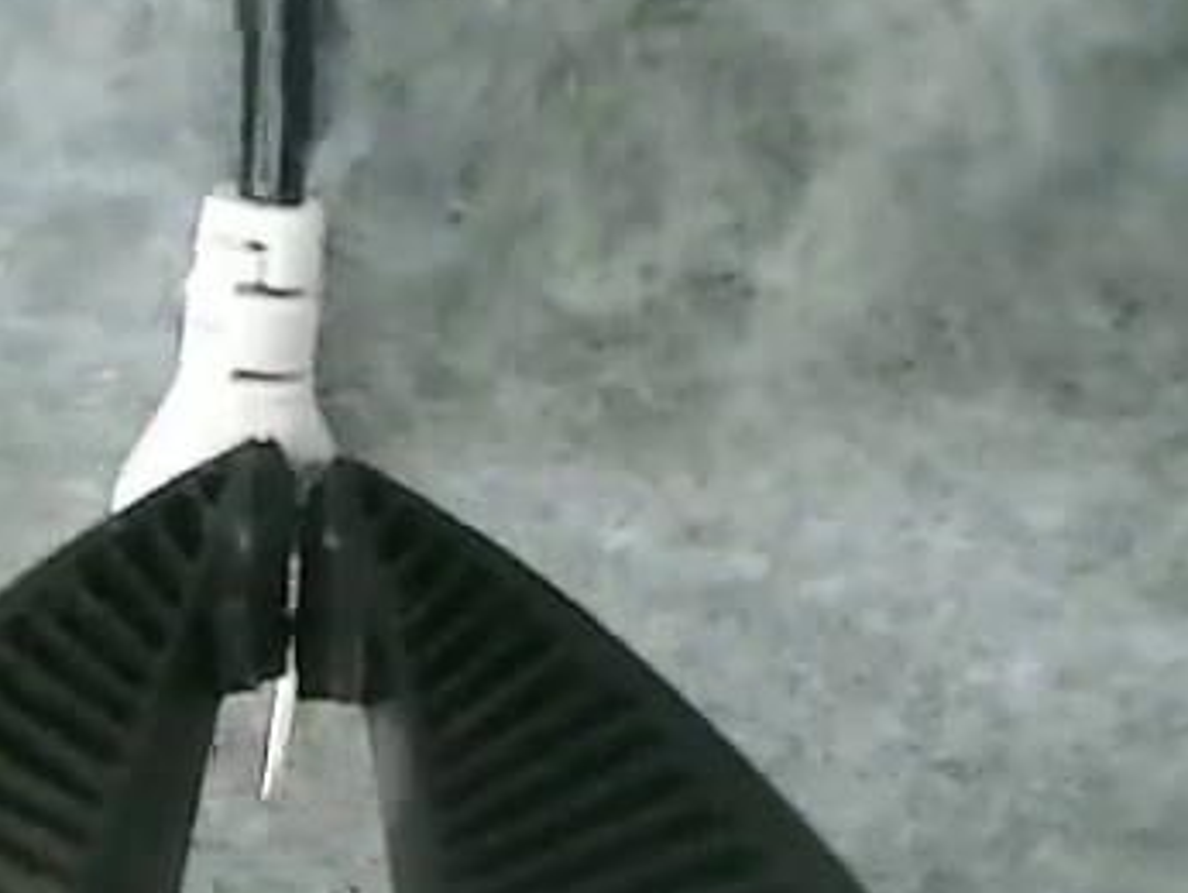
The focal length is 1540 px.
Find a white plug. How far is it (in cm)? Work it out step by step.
Pixel: (245, 386)
Endpoints: (211, 197), (223, 451)
Span in pixels = sqrt((223 - 211)^2 + (451 - 197)^2) = 254 px
Actual span ≈ 2.0 cm
Distance = focal length * actual span / span in pixels = 1540 * 2.0 / 254 = 12.1 cm
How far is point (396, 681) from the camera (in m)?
0.10
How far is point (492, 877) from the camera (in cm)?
8.7
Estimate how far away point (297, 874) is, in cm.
14.8
